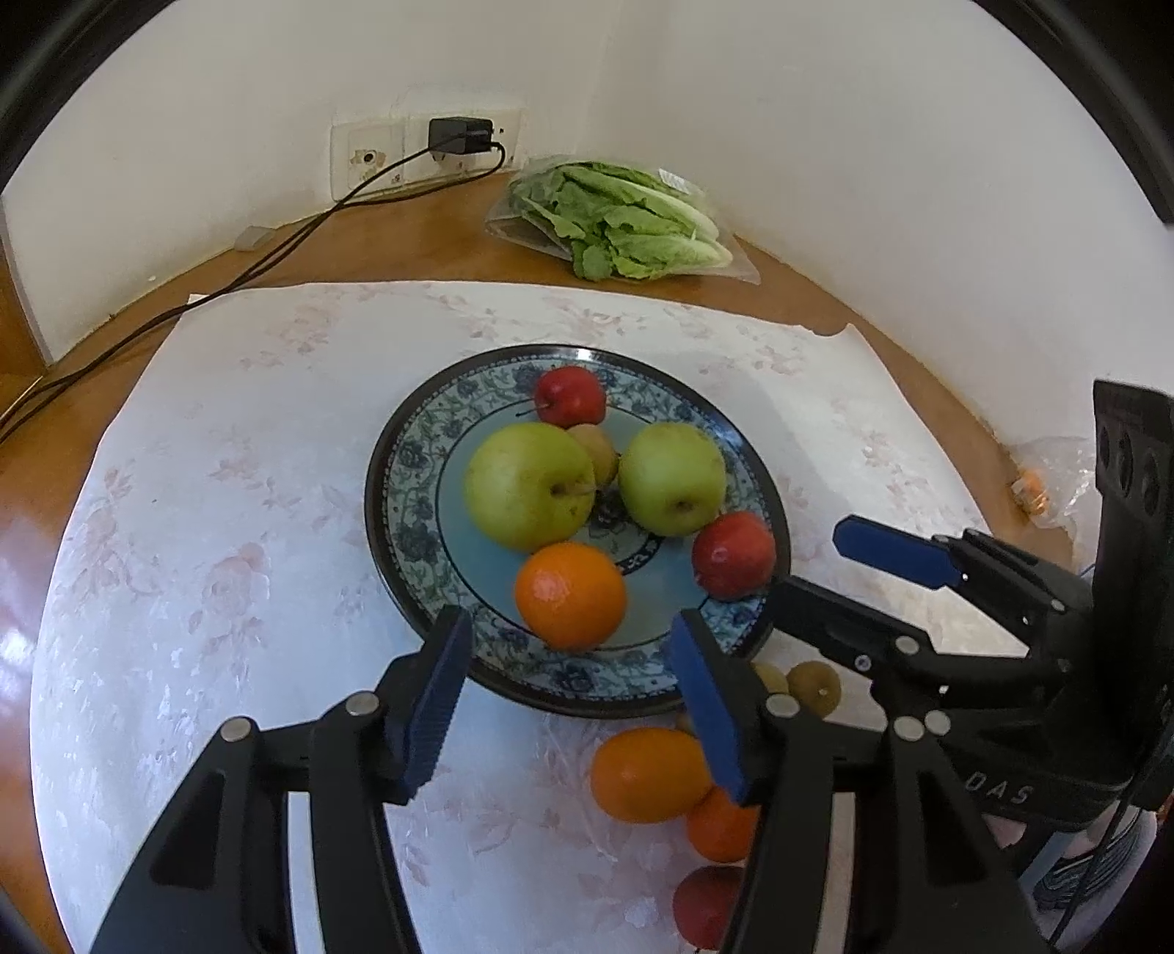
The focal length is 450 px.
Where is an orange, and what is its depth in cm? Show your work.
Position in the image: (569, 591)
Edge pixels: (531, 555), (610, 635)
Size in pixels = √((610 - 531)² + (635 - 555)²) = 112 px
Real size ≈ 3.5 cm
Distance from the camera = focal length · real size / size in pixels = 450 · 3.5 / 112 = 14.1 cm
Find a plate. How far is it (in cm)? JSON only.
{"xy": [430, 551], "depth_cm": 15.5}
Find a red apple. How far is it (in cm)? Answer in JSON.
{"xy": [735, 555], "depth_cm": 15.4}
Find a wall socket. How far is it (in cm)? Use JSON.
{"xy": [365, 147], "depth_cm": 31.9}
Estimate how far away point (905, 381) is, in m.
0.385
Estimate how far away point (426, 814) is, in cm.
11.0
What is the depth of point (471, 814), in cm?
11.3
